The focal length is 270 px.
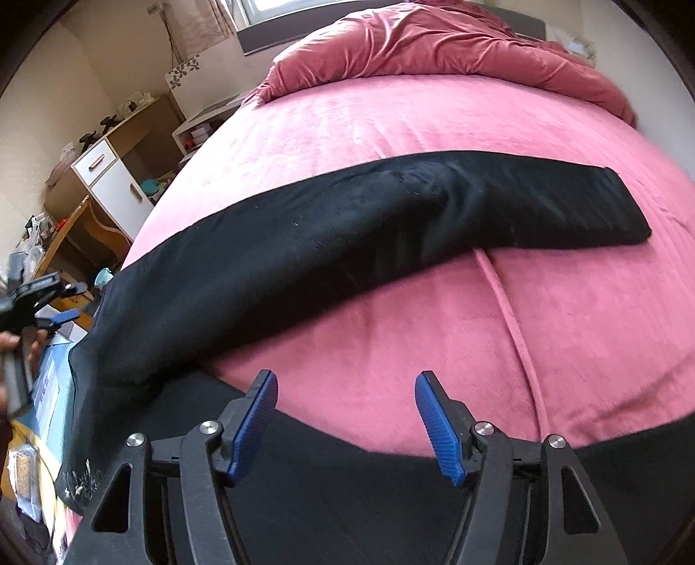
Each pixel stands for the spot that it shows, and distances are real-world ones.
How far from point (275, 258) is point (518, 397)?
0.633 ft

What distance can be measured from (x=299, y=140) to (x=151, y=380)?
16.58 inches

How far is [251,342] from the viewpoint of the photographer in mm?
200

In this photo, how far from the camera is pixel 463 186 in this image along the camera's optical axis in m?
0.191

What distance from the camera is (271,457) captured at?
146 millimetres

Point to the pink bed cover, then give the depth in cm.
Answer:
(434,130), 33.7 cm

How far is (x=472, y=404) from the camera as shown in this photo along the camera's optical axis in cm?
14.6

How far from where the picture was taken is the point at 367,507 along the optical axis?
0.118 metres

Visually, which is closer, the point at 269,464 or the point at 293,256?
the point at 269,464

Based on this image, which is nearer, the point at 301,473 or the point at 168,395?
the point at 301,473

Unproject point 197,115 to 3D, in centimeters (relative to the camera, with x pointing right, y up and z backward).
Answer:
(-89.9, 114.7, -115.5)

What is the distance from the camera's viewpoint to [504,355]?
15.7 centimetres

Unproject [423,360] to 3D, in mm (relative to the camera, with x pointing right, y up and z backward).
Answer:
(53, -39, -170)

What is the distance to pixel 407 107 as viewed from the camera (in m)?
0.411

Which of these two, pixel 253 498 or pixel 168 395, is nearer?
pixel 253 498

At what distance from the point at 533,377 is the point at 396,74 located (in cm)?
90.6

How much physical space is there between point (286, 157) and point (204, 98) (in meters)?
1.514

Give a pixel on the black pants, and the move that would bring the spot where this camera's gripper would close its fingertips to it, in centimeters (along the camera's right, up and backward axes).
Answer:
[347, 234], offset (0.2, 8.3, -5.3)

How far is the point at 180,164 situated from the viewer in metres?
1.199
